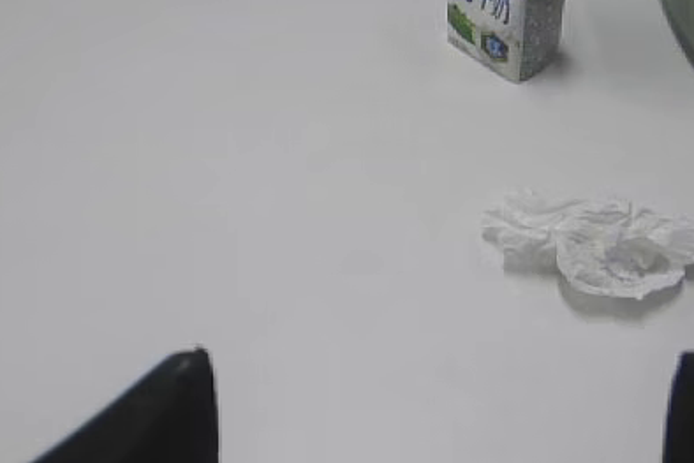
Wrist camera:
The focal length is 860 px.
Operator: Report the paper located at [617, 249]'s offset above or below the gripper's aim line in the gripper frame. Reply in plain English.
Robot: Move the gripper 10.4 centimeters down.
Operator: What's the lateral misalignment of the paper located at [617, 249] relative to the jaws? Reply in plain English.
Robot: Probably 9.1 centimeters to the right.
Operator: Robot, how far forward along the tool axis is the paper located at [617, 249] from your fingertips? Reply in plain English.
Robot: 28.6 centimeters or so.
